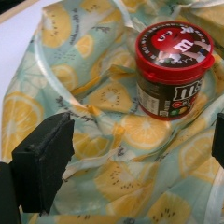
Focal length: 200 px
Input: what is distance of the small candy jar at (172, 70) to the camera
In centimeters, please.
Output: roughly 15.3 cm
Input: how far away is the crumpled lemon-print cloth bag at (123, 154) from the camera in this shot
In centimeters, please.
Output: roughly 19.5 cm
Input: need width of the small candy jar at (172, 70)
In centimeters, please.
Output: roughly 5.5 cm
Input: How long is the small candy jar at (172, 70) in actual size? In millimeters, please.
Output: roughly 93 mm
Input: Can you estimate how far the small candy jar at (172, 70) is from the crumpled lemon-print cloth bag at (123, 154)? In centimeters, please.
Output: roughly 9.1 cm
